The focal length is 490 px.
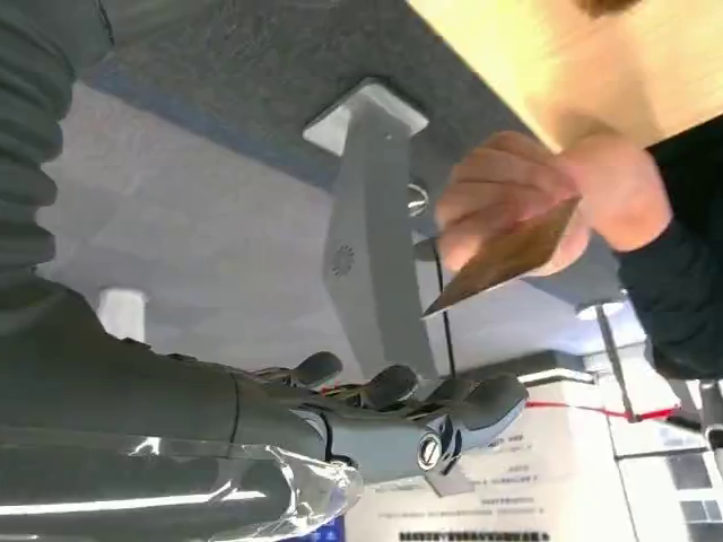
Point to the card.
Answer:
(505, 254)

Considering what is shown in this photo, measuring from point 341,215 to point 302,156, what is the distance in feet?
1.57

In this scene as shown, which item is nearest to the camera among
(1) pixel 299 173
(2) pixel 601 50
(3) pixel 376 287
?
(2) pixel 601 50

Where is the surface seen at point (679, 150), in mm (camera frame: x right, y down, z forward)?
(503, -191, 749)

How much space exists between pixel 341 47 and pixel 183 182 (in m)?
0.86

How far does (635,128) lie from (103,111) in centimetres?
149.6

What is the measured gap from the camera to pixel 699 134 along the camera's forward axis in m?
0.73

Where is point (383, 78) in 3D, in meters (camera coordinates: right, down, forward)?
(0.068, -0.585, 1.484)

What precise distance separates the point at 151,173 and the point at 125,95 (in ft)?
1.30

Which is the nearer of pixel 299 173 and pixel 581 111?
pixel 581 111

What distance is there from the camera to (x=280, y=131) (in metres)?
1.67

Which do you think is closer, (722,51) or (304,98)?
(722,51)

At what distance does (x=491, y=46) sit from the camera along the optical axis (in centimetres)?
41.4

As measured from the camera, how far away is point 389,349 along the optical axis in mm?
1233

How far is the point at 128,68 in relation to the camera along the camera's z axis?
136.5 centimetres

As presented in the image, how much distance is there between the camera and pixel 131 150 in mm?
1686

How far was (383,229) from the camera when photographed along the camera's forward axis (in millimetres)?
1380

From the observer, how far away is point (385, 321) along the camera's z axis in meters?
1.26
